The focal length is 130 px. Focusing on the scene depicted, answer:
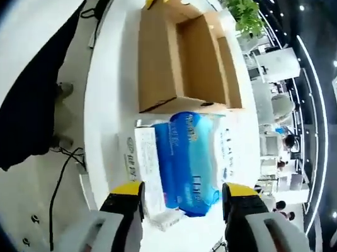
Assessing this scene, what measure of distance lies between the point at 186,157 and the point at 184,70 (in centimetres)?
24.0

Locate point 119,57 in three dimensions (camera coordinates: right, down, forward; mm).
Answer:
(-92, -122, 204)

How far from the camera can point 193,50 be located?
307mm

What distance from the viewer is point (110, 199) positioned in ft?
0.260

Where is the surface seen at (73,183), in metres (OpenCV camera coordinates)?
(-0.588, 0.348, 0.607)

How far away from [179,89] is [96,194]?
266 millimetres

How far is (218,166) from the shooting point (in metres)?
0.143

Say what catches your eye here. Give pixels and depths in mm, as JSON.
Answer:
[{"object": "white carton", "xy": [140, 168], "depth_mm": 146}, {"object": "blue tissue pack", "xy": [188, 159], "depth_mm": 156}]

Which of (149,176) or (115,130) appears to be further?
(115,130)

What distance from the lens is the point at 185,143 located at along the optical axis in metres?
0.157

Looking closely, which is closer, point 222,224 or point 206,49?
point 206,49

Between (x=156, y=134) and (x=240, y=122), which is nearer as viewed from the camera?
(x=156, y=134)

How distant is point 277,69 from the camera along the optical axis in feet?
11.199

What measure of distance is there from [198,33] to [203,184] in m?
0.358

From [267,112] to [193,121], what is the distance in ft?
4.393

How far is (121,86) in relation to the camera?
0.674ft

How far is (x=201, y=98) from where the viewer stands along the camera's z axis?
300 millimetres

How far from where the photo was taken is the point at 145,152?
0.501 feet
